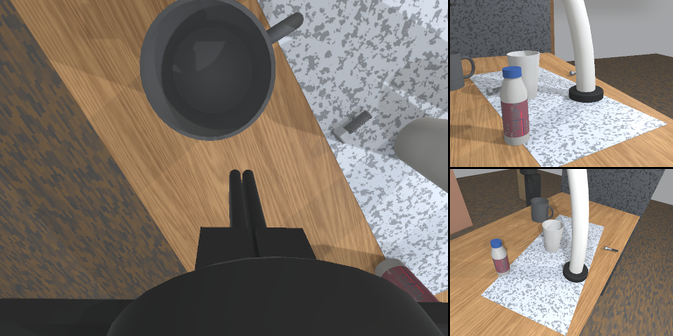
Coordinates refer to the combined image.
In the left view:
**Looking at the gripper, is the mug located at column 210, row 66 off to its left or its right? Tell me briefly.**
Easy: left.

**In the eye-in-hand camera, how far vertically is the mug located at column 210, row 66 from the gripper's approach line? Give it in cm. A rough figure will do. Tell me briefly.**
Just 6 cm up.

**Would you say the bolt is less than 50 cm from the gripper's fingertips?**
Yes.

**What is the projected distance from the fingertips to the mug located at column 210, row 66 along the approach direction? Give it in cm. A rough figure will do. Tell me briefly.**
Something like 15 cm.

